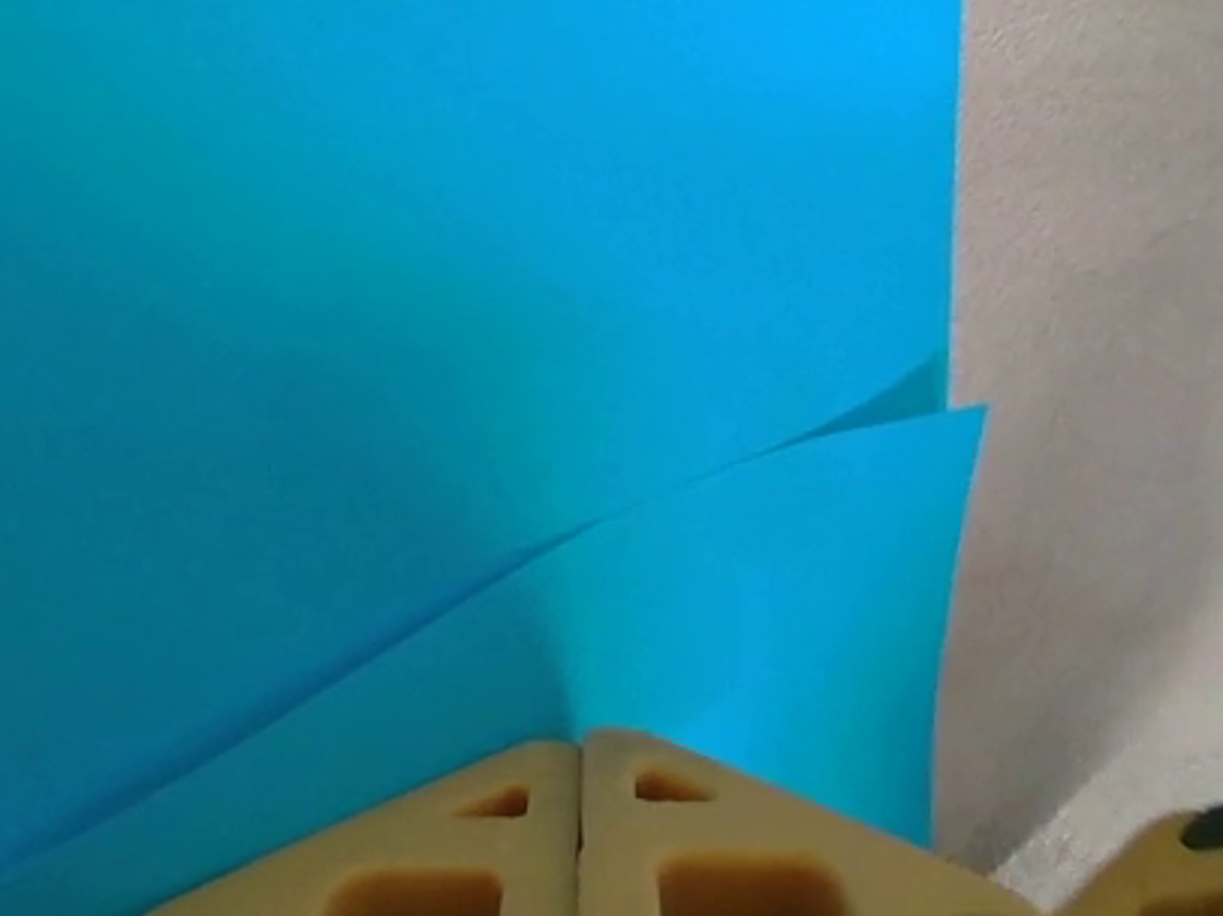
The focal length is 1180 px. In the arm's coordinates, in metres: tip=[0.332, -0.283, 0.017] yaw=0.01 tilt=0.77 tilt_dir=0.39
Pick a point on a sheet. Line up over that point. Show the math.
Sheet: at (305, 94)
Spot straight below the gripper: (566, 781)
Gap right in the picture ≈ -0.022 m
Gap up in the picture ≈ 0.053 m
Picture right, in the arm's axes = (cos(yaw), sin(yaw)) = (cos(0.01), sin(0.01)) = (1.000, 0.010)
Picture up, in the arm's axes = (-sin(yaw), cos(yaw)) = (-0.010, 1.000)
Move = gap right × picture right + gap up × picture up = -0.022 × (1.000, 0.010) + 0.053 × (-0.010, 1.000) = (-0.023, 0.053) m
New position = tip + move = (0.332, -0.283) + (-0.023, 0.053) = (0.309, -0.230) m
Distance to move = √((-0.023)² + 0.053²) = 0.058 m
Lined up to begin with (within 0.02 m)? 0.058 ≥ 0.02, so no
